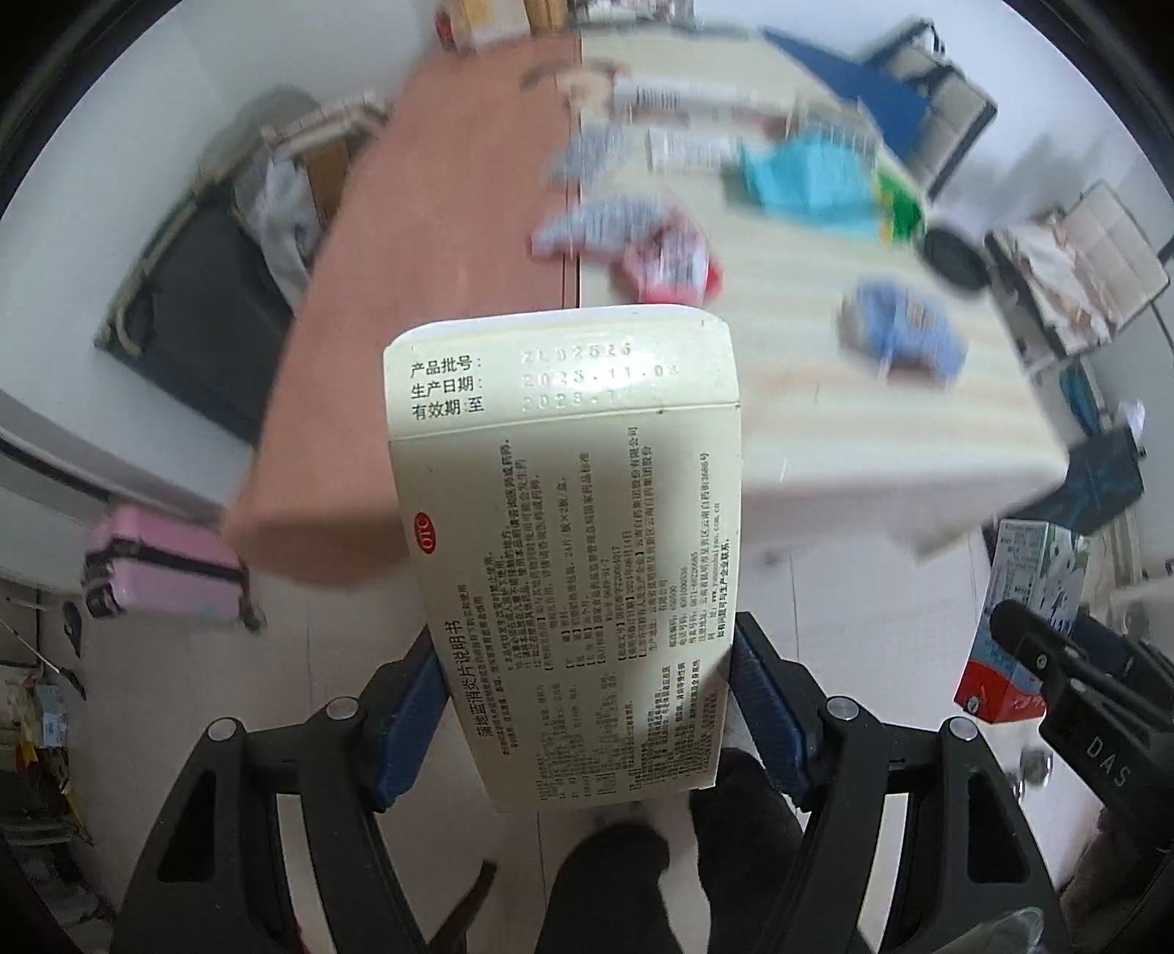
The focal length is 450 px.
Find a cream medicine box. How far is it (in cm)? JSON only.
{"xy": [569, 452], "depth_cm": 8.2}
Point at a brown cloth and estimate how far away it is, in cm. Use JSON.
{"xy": [446, 200], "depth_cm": 35.6}
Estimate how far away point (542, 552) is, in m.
0.087
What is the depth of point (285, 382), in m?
0.307
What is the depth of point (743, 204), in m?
0.337
